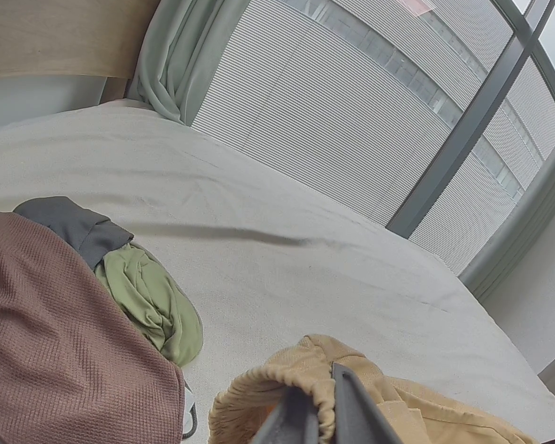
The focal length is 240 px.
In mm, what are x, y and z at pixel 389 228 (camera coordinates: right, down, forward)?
(711, 36, 1463)

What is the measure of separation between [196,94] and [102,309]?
3.434ft

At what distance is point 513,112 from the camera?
3.424 feet

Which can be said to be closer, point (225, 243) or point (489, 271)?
point (225, 243)

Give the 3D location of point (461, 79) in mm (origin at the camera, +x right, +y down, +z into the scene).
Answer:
(1033, -874, 1076)

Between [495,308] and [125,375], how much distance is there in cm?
231.9

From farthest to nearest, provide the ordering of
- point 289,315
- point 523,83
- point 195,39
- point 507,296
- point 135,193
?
point 507,296 > point 523,83 > point 195,39 > point 135,193 > point 289,315

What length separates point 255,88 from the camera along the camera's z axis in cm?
108.9

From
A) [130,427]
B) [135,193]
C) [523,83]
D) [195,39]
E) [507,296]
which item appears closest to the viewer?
[130,427]

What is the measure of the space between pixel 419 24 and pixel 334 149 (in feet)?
2.733

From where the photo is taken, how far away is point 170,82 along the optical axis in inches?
35.83

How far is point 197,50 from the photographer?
866mm

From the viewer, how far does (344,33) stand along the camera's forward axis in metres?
0.983

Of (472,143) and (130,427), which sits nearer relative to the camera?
(130,427)

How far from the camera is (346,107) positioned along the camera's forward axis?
1151 millimetres

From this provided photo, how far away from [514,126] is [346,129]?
3.806 feet

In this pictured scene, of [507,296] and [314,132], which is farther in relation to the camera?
[507,296]

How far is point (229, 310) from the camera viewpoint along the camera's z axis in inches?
12.39

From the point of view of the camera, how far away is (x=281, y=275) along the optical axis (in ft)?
1.432

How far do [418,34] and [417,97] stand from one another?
1.147 ft

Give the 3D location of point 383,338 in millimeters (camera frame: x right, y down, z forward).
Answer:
(192, 218, 396)

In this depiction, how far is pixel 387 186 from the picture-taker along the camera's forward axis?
1.370m

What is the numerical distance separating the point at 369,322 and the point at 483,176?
1472mm
